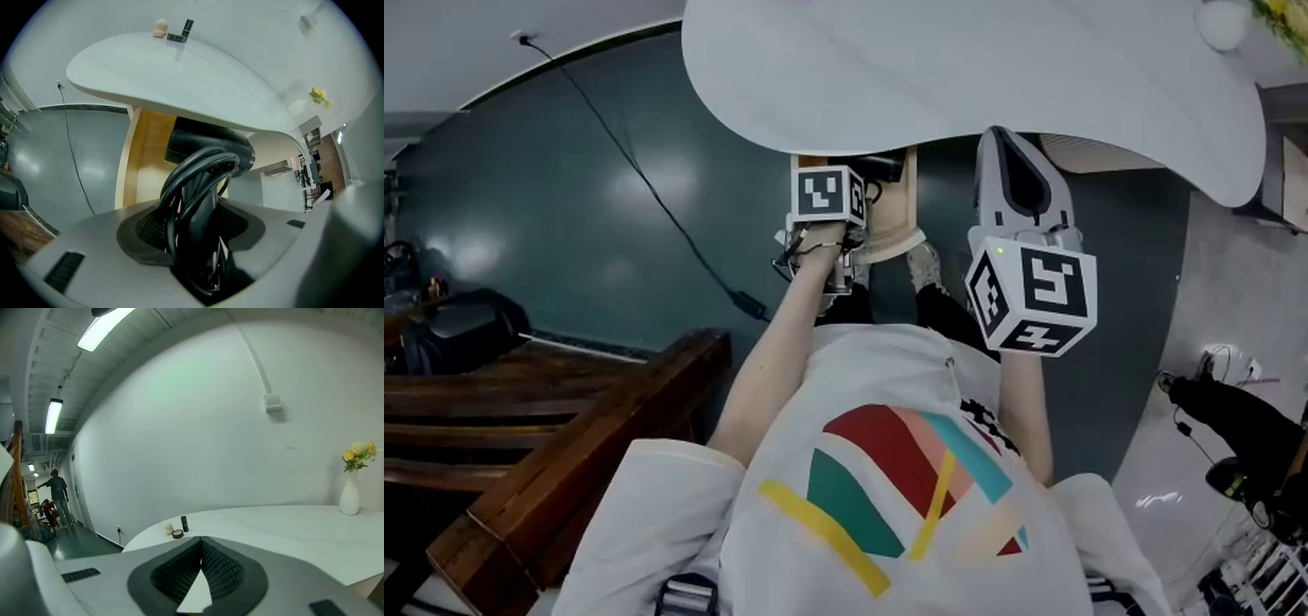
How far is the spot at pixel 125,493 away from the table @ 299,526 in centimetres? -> Around 139.5 centimetres.
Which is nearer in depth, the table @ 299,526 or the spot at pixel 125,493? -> The table @ 299,526.
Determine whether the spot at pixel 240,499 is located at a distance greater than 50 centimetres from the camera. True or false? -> True.
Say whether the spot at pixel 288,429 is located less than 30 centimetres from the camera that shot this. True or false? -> False.
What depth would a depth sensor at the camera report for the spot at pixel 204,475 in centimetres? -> Around 72.4 centimetres.
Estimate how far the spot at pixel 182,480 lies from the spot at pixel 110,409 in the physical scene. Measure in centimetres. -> Around 132.3 centimetres.
